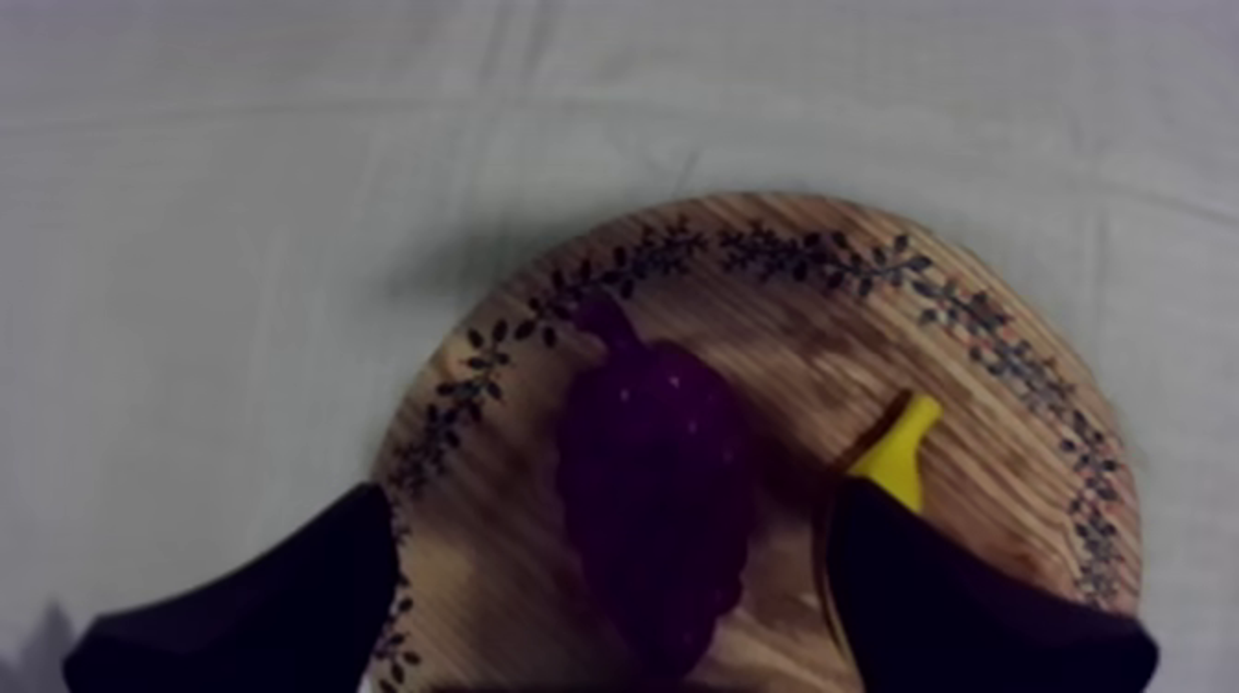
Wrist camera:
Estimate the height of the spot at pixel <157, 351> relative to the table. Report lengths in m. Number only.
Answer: 0.00
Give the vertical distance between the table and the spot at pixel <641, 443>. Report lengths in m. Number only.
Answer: 0.05
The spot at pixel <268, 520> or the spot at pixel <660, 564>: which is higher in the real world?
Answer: spot at pixel <660, 564>
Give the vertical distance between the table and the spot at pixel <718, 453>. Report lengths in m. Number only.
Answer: 0.04
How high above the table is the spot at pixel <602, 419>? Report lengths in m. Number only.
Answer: 0.05
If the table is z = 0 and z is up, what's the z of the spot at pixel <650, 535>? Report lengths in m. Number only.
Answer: 0.05
